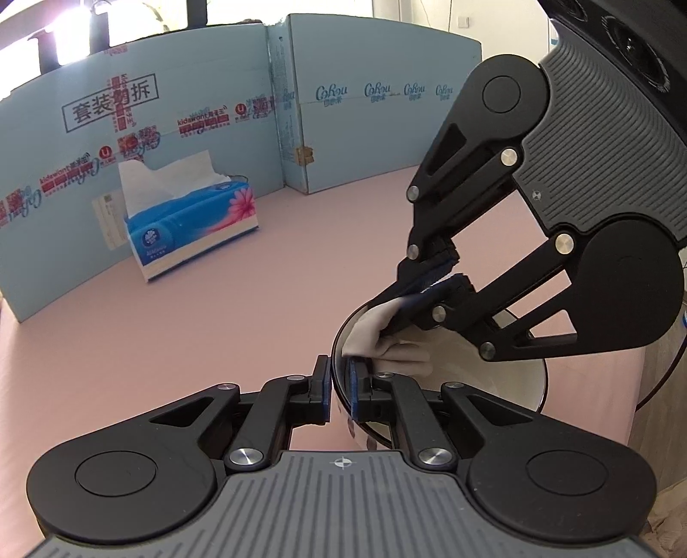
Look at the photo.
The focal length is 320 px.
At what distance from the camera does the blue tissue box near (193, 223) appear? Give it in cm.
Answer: 31.7 cm
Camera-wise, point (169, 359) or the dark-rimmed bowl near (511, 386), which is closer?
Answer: the dark-rimmed bowl near (511, 386)
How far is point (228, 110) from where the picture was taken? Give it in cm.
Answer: 37.8 cm
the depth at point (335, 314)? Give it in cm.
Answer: 25.6 cm
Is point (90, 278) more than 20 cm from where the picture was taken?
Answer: yes
